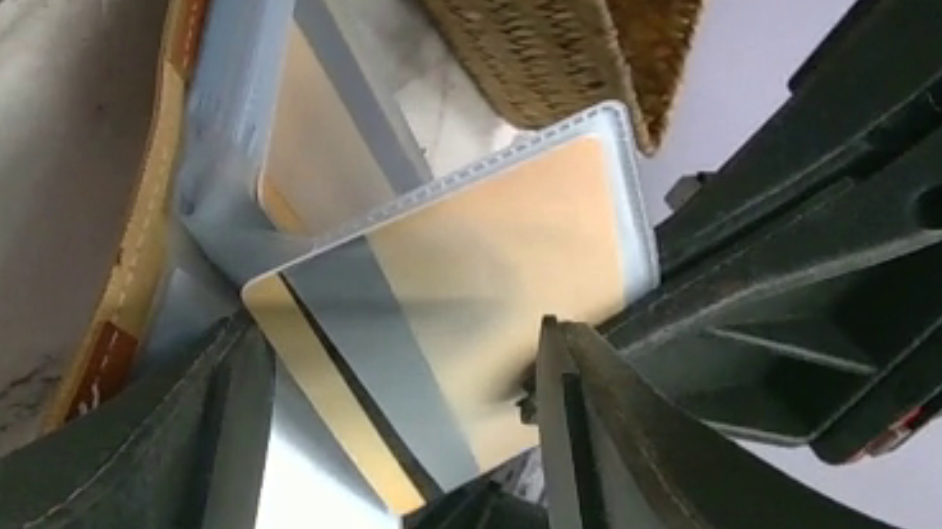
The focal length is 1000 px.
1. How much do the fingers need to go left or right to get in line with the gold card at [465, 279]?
right by 0.9 cm
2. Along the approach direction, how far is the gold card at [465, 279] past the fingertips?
1.0 cm
